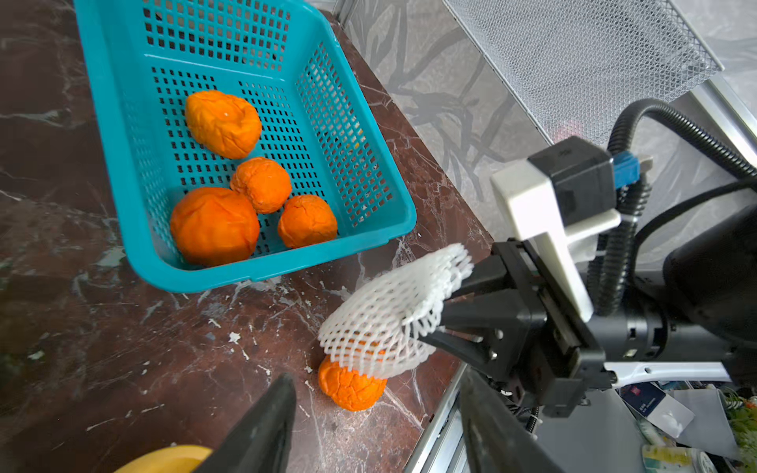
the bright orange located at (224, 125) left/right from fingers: Left: 16.2 centimeters.
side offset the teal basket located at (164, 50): Left: 26.1 centimeters.
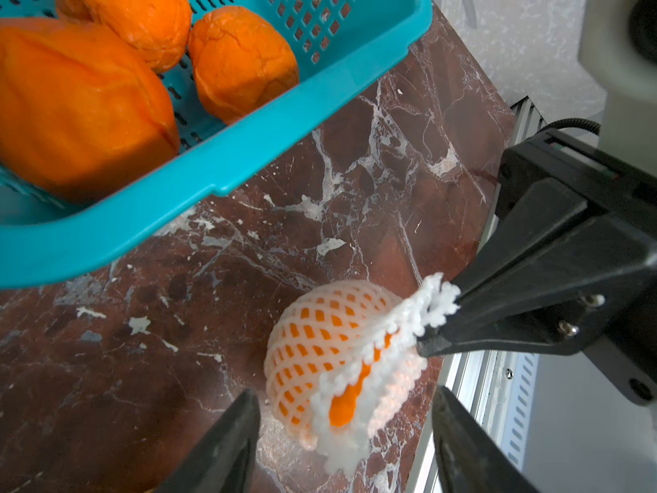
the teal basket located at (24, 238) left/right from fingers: Left: 7.5 centimeters.
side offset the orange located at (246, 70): Left: 5.4 centimeters.
